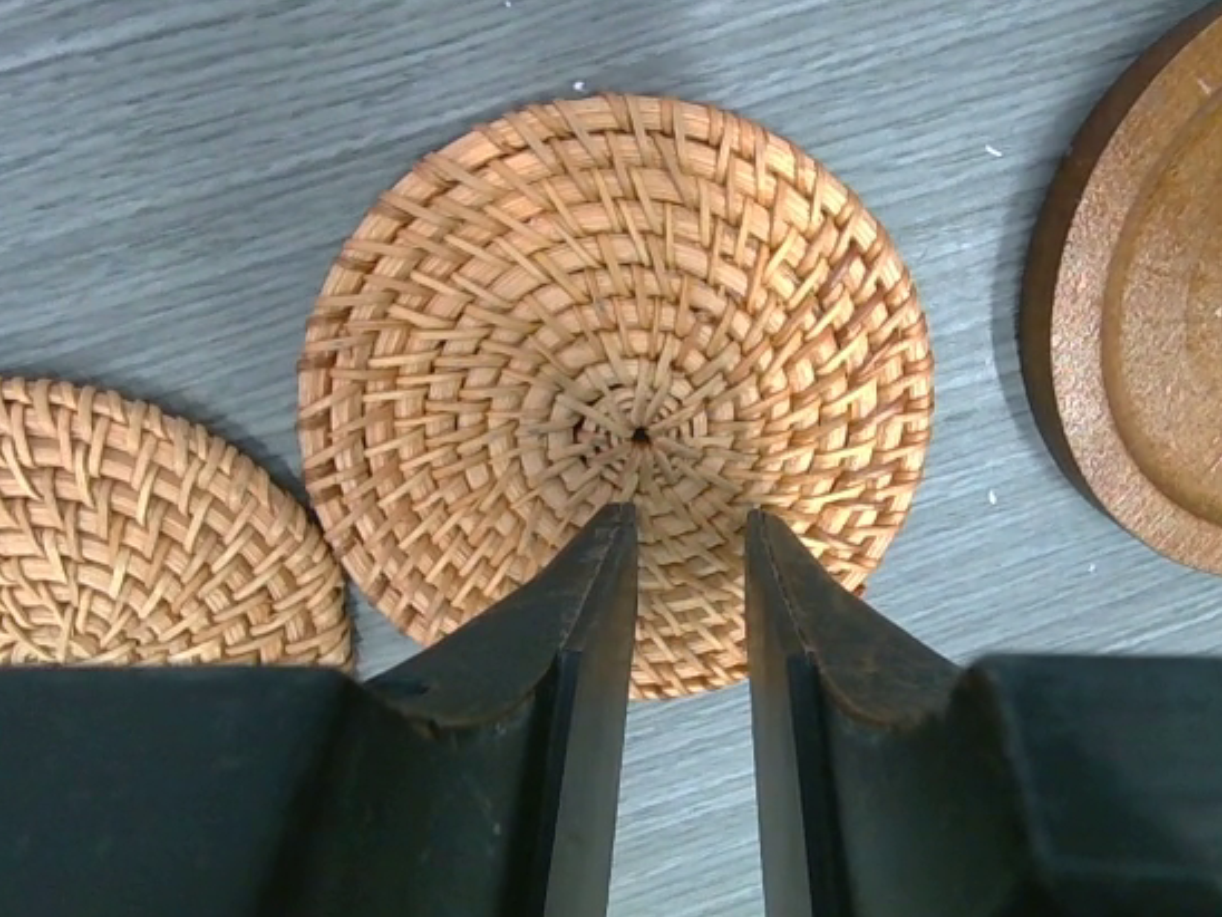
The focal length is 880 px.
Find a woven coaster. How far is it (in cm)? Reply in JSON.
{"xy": [616, 297], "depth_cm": 13.8}
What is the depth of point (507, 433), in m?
0.142
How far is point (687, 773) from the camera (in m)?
0.176
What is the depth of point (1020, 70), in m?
0.142
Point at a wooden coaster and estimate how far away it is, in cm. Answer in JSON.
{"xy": [1216, 315], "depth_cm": 15.2}
